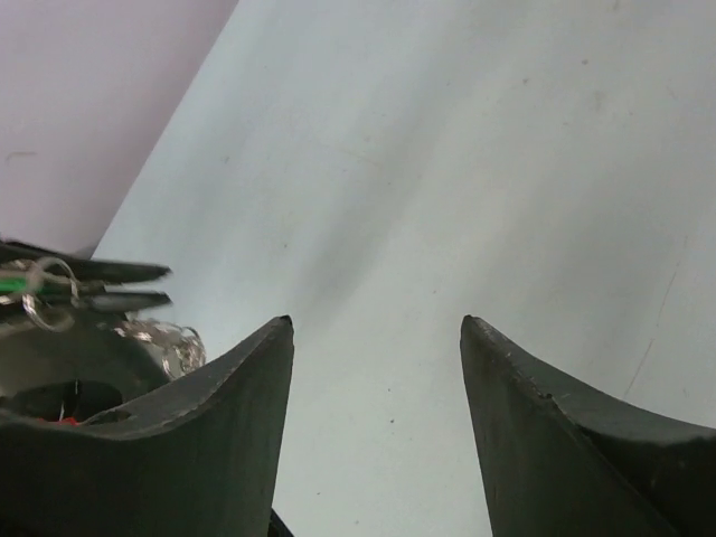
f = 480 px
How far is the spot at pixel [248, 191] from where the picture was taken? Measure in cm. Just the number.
55.7
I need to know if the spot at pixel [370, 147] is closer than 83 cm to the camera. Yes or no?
yes
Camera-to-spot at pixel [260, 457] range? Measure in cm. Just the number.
10.6
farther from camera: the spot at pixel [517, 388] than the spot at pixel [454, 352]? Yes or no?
no
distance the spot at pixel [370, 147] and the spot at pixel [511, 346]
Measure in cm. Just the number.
38.9
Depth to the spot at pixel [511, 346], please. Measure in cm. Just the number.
10.9
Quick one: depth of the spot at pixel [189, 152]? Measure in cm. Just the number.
64.9
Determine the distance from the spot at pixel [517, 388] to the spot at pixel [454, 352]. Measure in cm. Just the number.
28.6
